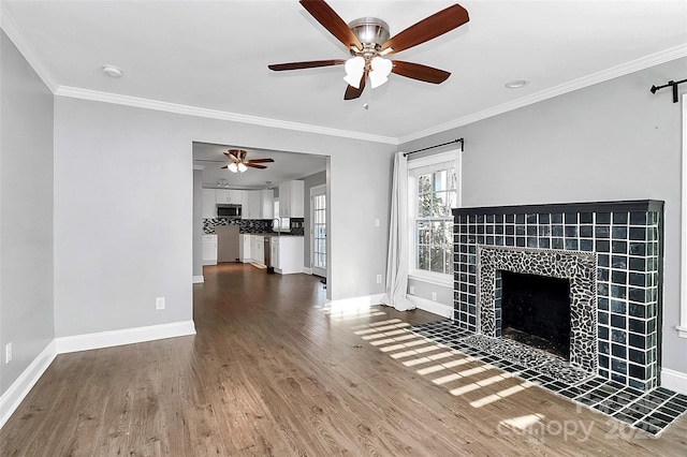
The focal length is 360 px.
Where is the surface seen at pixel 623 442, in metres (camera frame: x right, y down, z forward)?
(1.59, 1.22, 2.02)

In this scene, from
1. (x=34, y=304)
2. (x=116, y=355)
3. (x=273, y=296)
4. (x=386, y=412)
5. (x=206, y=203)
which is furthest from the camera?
(x=206, y=203)

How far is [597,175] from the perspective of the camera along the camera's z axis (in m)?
3.09

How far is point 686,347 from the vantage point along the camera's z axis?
2586mm

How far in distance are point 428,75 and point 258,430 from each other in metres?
2.55

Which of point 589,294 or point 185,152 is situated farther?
point 185,152

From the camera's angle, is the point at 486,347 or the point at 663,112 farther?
the point at 486,347

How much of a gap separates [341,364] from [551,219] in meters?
2.33

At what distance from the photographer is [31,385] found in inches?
105

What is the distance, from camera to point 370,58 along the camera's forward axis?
7.32ft

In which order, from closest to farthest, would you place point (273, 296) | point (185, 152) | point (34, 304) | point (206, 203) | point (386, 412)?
1. point (386, 412)
2. point (34, 304)
3. point (185, 152)
4. point (273, 296)
5. point (206, 203)

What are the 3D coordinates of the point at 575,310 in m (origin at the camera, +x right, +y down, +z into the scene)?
(2.00, 0.71, 3.06)

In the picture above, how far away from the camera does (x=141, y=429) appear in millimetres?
2146

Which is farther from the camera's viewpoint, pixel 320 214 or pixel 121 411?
pixel 320 214

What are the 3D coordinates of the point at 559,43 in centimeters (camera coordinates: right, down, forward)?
(156, -133, 256)

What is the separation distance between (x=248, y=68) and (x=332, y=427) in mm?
2779

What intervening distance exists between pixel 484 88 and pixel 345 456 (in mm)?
3277

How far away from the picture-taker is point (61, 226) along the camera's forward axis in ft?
11.1

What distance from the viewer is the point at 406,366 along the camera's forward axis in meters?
3.09

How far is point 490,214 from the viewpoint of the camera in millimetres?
3846

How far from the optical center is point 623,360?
2.75m

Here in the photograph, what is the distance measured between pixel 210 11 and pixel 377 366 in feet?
9.57

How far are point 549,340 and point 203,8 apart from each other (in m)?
4.00
